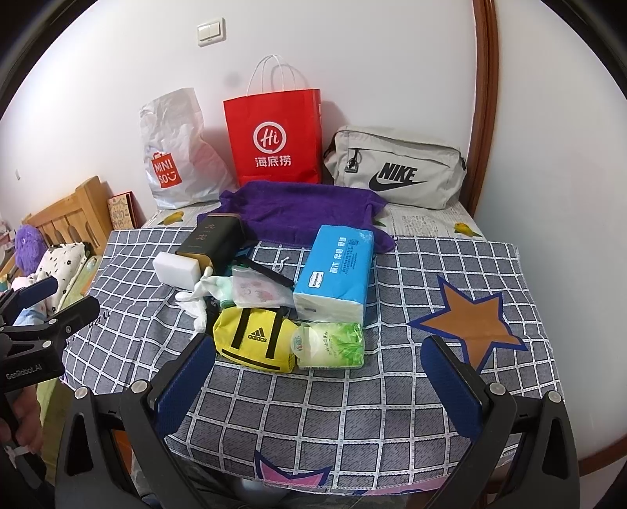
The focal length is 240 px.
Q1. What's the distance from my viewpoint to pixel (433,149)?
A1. 51.7 cm

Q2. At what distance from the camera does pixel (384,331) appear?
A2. 29.1 cm

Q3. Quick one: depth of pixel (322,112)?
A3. 60.9 cm

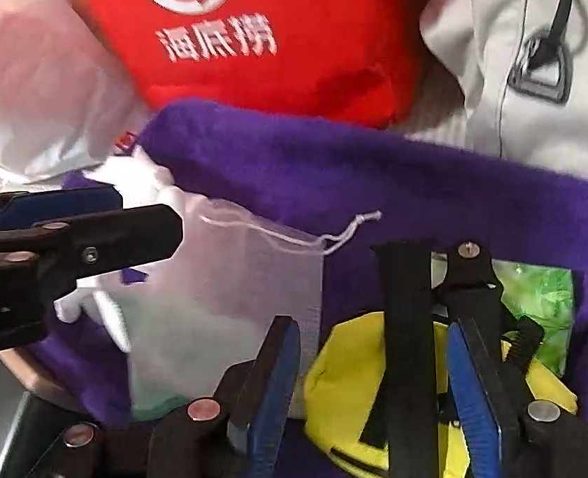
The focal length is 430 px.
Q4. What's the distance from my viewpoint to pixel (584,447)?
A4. 5.6 cm

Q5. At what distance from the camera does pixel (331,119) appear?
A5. 28.0 cm

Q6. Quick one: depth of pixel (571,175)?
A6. 18.8 cm

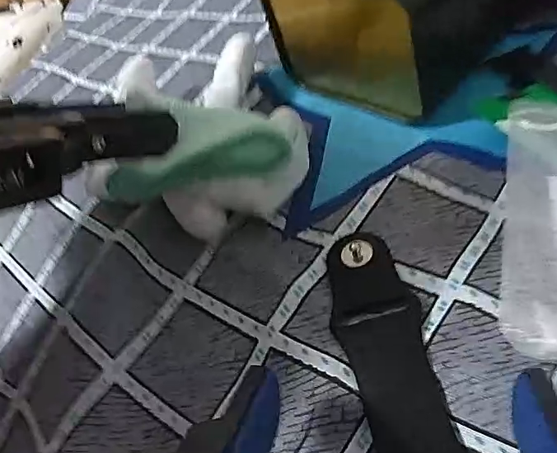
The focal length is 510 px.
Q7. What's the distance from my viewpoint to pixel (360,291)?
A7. 15.5 cm

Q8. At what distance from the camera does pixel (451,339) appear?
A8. 13.6 cm

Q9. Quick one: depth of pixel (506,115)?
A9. 18.4 cm

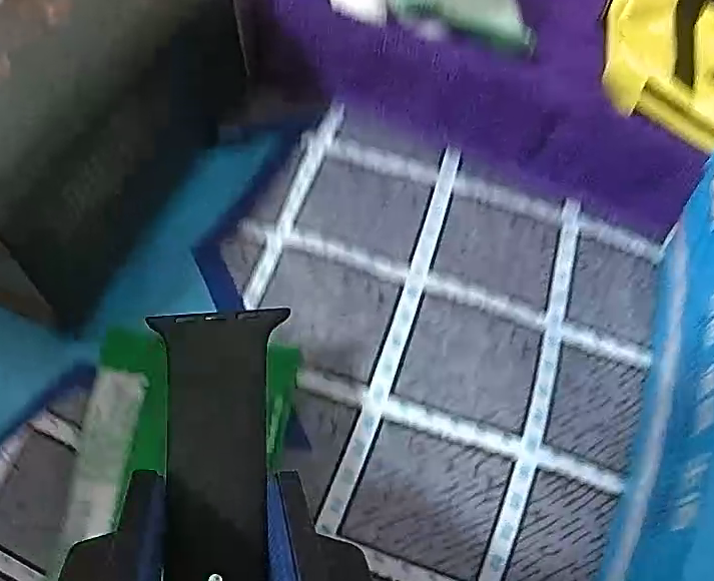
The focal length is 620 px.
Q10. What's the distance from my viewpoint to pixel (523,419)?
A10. 15.9 cm

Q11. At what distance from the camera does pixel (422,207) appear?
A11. 19.3 cm

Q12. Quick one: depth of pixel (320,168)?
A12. 19.9 cm

